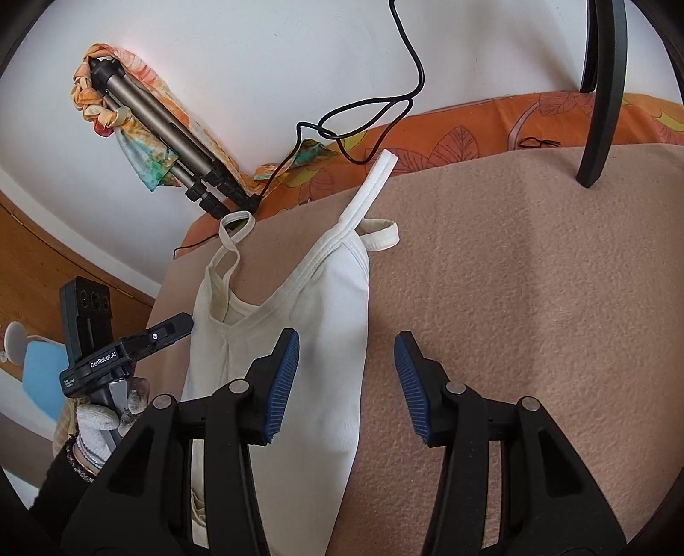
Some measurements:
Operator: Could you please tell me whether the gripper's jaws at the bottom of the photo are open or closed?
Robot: The gripper's jaws are open, with a gap between them.
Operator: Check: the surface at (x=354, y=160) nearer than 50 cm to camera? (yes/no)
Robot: yes
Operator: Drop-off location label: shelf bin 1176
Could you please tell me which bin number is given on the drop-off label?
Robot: Bin 1176
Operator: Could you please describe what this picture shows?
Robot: A gripper's view shows a cream cloth item with straps on a brown surface, with patterned orange fabric, a black cable and a gloved hand holding another device nearby.
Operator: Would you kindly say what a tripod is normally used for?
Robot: A tripod is normally used to hold a camera or similar device steady.
